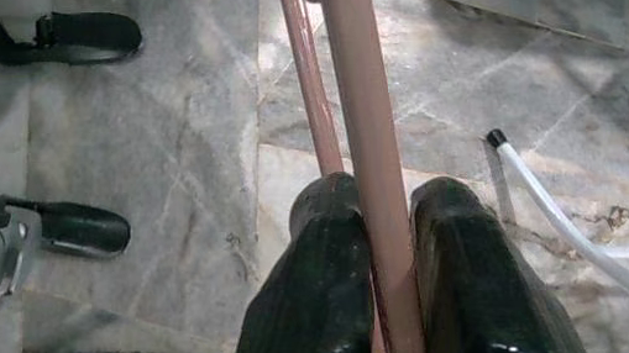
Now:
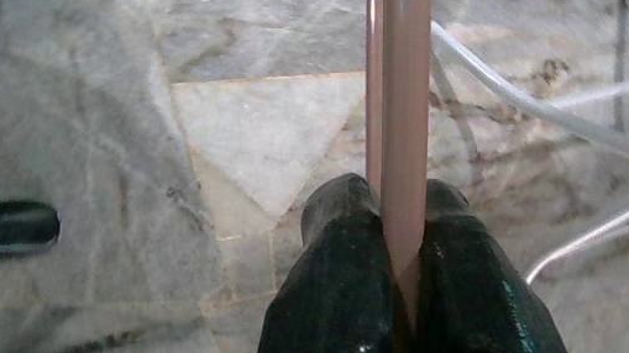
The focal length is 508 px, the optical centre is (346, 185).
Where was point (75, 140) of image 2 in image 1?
[166, 170]
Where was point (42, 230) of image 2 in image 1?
[113, 240]
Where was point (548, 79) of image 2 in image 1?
[612, 225]
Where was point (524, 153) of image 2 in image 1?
[571, 290]
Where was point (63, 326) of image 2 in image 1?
[101, 330]
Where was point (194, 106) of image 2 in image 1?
[273, 168]
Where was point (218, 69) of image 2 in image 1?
[302, 141]
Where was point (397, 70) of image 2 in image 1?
moved
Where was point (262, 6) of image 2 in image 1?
hidden
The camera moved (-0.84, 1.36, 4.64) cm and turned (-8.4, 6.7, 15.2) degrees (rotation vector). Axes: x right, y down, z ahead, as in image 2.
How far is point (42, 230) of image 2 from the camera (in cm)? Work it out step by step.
In image 1: (113, 240)
Lens distortion: small
With the camera's turn undone = (113, 240) rotated by (8.4, -6.7, -15.2) degrees = (56, 237)
Disparity in x = 56 - 42 = 14 px
Pixels from centre = 56 - 346 = -290 px
Depth = (focal length * move right - pixels from centre * move ahead) / disparity = (508 * (-0.84) - (-290) * 4.64) / 14 = (-426.72 - (-1345.6)) / 14 = 918.88 / 14 = 65.6 cm
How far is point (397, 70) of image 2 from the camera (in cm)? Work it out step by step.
In image 1: it moved, so can't triangulate
Depth by eye: about 6.8 cm
